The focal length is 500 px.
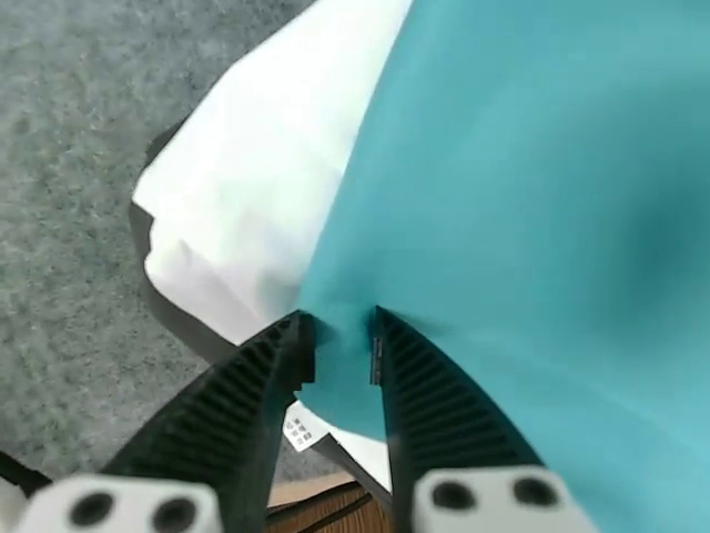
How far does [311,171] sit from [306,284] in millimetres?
31

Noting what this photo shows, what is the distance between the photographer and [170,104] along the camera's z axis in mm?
148

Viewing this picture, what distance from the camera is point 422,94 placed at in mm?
126

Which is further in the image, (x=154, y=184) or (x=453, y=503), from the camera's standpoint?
(x=154, y=184)

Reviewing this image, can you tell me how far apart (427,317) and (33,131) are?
126 mm

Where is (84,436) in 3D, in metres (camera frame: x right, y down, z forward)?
(-0.099, 0.067, 0.191)

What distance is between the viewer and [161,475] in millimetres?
81

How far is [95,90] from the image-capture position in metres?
0.145

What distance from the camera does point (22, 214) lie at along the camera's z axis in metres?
0.156

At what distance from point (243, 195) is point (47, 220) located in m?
0.072

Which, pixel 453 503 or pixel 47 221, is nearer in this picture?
pixel 453 503

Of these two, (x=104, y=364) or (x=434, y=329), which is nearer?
(x=434, y=329)

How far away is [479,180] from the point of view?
134mm

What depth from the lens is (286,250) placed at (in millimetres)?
138

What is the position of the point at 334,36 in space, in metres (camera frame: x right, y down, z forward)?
(-0.004, -0.056, 0.126)

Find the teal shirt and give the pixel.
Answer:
[534,200]

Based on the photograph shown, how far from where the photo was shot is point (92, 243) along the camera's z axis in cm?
16.1
